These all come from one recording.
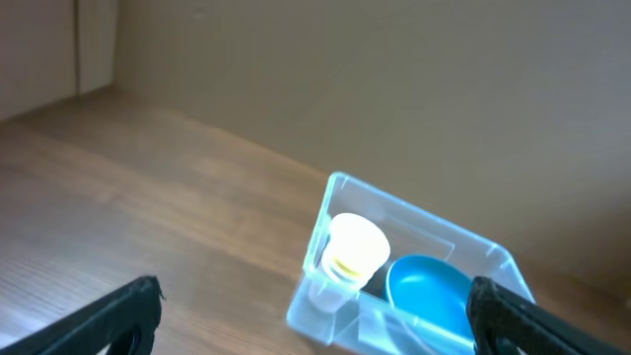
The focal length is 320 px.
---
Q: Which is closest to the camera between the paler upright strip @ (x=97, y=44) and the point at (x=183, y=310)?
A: the point at (x=183, y=310)
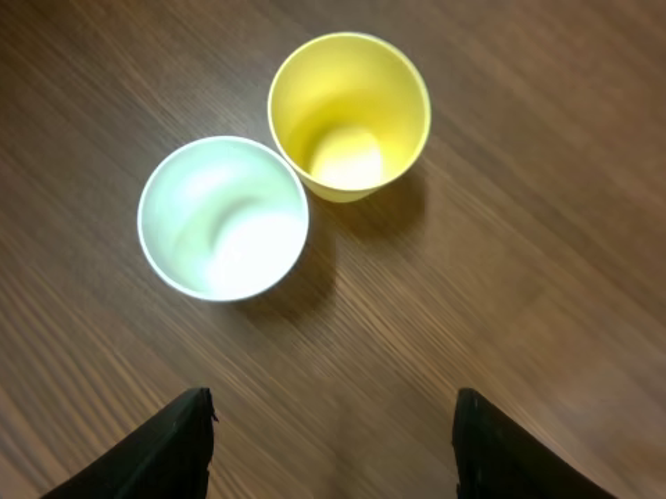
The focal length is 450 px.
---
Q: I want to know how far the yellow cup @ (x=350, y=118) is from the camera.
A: 28.5 cm
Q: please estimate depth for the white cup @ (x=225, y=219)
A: 28.9 cm
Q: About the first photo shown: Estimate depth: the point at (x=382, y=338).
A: 43.5 cm
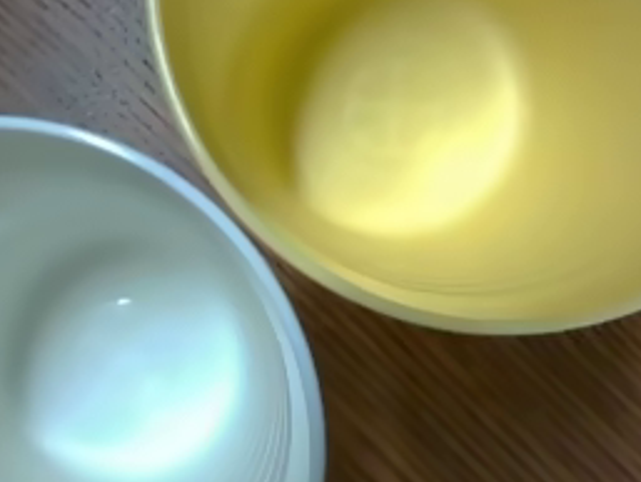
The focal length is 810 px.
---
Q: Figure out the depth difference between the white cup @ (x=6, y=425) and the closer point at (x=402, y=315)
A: 6.9 cm
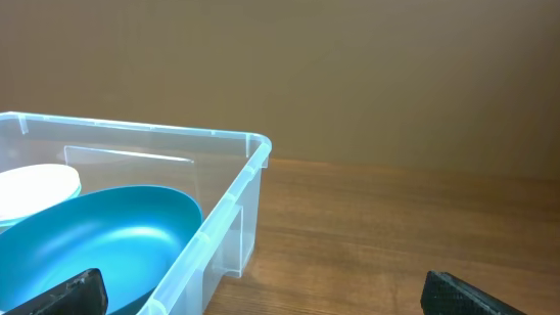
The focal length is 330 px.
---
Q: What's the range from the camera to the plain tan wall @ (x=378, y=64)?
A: 55.5 cm
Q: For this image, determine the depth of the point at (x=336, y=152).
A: 63.8 cm
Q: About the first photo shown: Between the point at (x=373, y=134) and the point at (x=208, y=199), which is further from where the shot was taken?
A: the point at (x=373, y=134)
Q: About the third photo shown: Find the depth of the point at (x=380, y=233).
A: 17.2 cm
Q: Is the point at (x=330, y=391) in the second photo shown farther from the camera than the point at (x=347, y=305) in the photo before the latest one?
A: yes
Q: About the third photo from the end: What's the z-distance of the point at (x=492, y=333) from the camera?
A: 28.6 cm
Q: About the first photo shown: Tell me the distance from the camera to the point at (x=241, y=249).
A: 54.5 cm
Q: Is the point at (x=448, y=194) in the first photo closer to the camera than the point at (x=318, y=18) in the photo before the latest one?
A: no
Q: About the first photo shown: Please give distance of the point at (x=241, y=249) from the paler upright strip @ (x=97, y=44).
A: 59.6 cm
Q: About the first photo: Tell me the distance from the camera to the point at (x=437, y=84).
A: 71.0 cm
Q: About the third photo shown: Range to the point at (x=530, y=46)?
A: 16.8 cm
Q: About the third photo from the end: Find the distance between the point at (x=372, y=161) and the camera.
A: 29.4 cm
